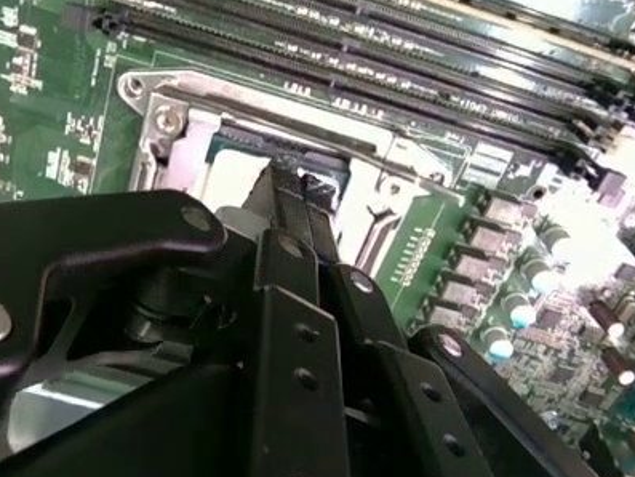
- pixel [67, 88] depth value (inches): 7.0
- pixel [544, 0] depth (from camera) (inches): 6.9
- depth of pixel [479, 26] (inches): 6.9
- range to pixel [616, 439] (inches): 9.8
